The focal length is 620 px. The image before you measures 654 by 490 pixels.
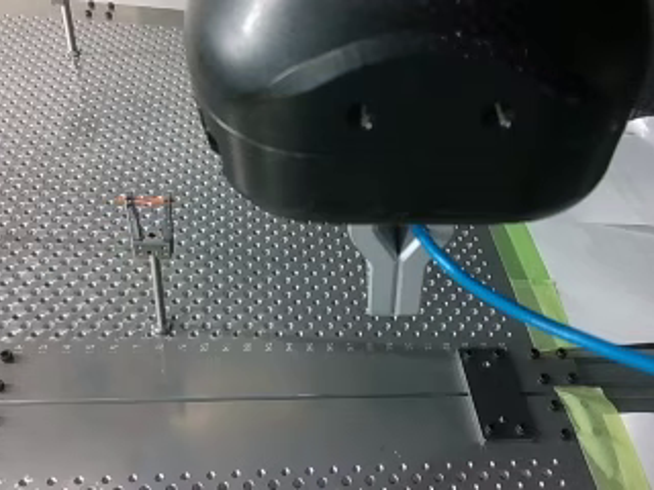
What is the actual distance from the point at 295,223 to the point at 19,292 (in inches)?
11.43

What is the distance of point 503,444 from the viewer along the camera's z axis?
553 mm

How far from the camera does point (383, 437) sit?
543 millimetres

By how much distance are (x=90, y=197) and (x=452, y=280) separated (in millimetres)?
414

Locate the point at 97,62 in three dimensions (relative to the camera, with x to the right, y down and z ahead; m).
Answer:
(-0.324, -0.258, 0.896)

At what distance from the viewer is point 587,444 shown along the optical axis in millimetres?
563

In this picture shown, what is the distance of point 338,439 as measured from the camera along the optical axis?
1.757ft

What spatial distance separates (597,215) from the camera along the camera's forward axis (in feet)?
2.641

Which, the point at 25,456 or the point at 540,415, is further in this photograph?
the point at 540,415

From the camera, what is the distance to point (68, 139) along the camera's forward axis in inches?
30.34

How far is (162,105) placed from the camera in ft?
2.778

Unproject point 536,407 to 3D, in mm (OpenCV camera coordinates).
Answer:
(199, 154, 583)

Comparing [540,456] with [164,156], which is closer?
[540,456]

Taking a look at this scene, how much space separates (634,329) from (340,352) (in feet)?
1.087

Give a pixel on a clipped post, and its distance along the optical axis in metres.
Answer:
[150,239], 0.507 metres

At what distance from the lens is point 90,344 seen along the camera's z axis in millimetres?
573

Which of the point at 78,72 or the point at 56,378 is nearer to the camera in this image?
the point at 56,378

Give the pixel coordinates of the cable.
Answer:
(569, 337)

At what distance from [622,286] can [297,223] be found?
0.386m
